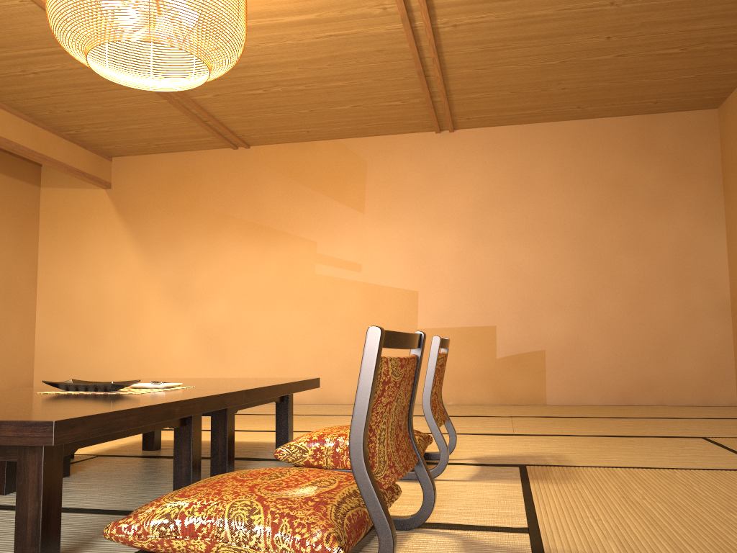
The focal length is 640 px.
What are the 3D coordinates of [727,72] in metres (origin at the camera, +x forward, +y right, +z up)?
(4.71, 2.65, 1.60)

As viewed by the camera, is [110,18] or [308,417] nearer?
[110,18]

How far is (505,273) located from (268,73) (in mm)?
2621

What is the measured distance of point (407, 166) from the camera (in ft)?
19.5

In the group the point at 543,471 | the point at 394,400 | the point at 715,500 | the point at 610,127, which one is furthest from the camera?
the point at 610,127

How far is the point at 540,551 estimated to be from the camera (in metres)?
1.55

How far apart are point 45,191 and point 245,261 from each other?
239cm

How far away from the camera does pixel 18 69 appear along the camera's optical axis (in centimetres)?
452

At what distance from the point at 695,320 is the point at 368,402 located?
4817mm

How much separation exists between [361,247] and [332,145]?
103 centimetres

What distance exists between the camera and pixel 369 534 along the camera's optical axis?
1638 millimetres

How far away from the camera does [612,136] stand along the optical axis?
18.3 ft

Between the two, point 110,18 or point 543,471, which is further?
point 543,471

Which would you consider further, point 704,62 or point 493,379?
point 493,379

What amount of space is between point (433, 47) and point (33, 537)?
12.2ft

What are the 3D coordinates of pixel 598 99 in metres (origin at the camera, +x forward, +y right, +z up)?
(5.20, 1.87, 1.54)

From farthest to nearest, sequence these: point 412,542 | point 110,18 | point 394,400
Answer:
1. point 110,18
2. point 412,542
3. point 394,400

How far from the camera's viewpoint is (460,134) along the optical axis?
19.2 ft

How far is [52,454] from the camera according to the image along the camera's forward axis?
146 centimetres

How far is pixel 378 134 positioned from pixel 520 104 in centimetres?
136

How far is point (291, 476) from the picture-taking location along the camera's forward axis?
1.69 m

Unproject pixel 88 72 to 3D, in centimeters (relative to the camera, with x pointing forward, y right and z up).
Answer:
(458, -201, 155)

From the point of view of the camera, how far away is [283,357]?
6.02m
